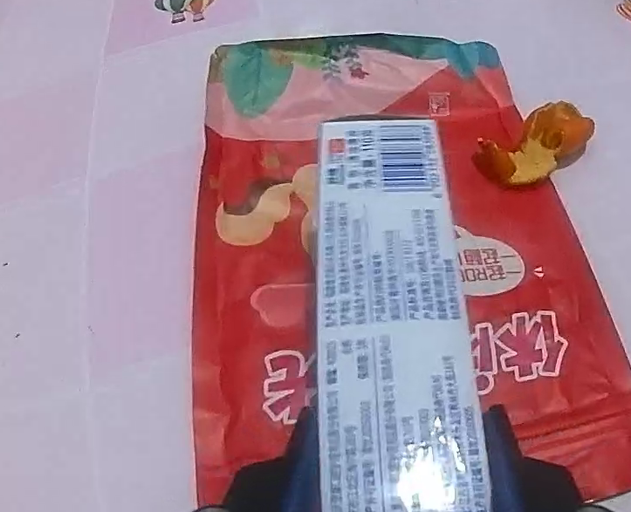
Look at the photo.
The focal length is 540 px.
1. Report the depth value at the red snack bag at (263, 295).
From the look of it, the red snack bag at (263, 295) is 176 mm from the camera.
2. Q: distance between the pink table at (10, 260) and pixel (37, 390)?
A straight line from the pink table at (10, 260) to pixel (37, 390) would be 65 mm long.
3. Range to pixel (74, 440)?
The camera's distance to pixel (74, 440) comes out to 155 mm.
4. Estimate the distance from the camera to the pink table at (10, 260).
The camera is separated from the pink table at (10, 260) by 202 mm.
5. how far is it pixel (34, 417) to the red snack bag at (263, 295)
The real-world distance between pixel (34, 417) and the red snack bag at (263, 295) is approximately 92 mm.
6. Measure pixel (74, 440) to pixel (618, 310), straight line.
distance from pixel (74, 440) to pixel (618, 310) is roughly 189 mm
